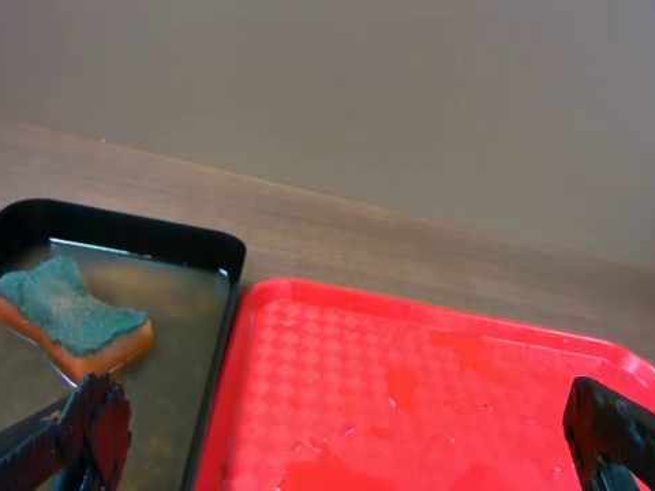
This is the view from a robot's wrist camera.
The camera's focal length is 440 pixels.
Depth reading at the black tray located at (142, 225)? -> 37.7 centimetres.
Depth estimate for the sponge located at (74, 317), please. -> 27.9 centimetres.
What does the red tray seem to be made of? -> Shiny plastic
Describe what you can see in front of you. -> A black tray holding murky liquid and a sponge with a green top sits on the left, beside a wet red tray with a textured surface. Both rest on a brown surface in front of a plain grey-beige wall. Parts of your dark gripper show at the lower left and right edges.
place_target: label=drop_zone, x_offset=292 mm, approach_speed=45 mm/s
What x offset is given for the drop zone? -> 292 mm
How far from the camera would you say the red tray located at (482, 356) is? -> 38.8 centimetres.
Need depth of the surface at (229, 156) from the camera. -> 58.8 centimetres.
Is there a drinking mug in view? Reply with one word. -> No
